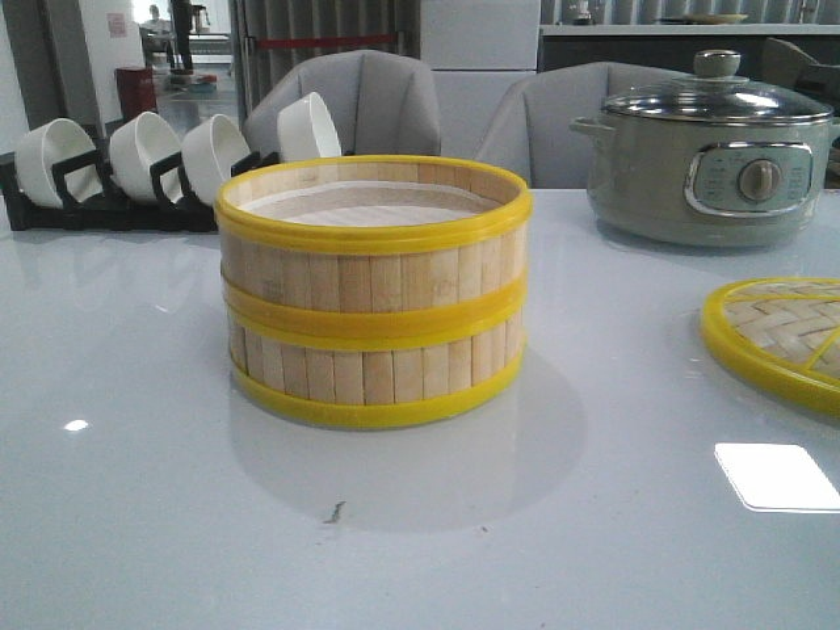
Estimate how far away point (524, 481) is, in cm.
36.1
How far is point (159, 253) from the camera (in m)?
0.724
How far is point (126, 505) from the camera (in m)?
0.343
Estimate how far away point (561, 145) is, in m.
1.081
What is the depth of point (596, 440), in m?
0.396
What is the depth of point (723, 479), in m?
0.360
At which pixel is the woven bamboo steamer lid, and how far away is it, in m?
(782, 335), 0.456 m
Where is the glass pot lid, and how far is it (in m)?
(715, 91), 0.699 m
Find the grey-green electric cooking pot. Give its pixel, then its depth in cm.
(670, 184), 65.9 cm
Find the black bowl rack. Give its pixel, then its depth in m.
(85, 201), 0.843 m
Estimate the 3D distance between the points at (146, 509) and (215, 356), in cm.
17.1
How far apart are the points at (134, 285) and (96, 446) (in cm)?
28.2
